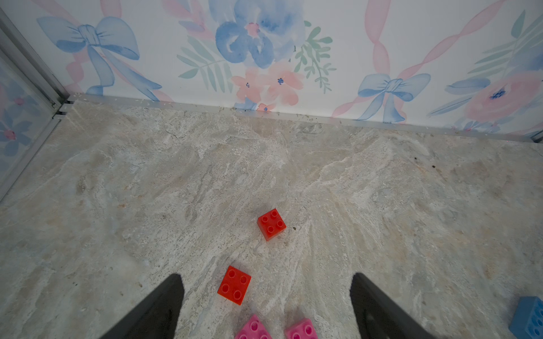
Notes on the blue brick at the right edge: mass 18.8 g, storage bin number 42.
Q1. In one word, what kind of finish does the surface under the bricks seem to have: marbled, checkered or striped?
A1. Marbled

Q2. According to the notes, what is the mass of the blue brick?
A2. The blue brick has a mass of 18.8 g.

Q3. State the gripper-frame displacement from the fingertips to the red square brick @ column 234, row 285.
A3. 4.0 centimetres to the left, 13.1 centimetres down and 8.6 centimetres forward

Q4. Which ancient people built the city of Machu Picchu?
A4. The Inca built Machu Picchu in the 15th century.

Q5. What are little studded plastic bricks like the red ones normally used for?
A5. They are normally snapped together to build toy models and structures.

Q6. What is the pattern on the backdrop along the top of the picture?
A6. It has flowers, leaves, and blue and pink ribbons and bows on a pale background.

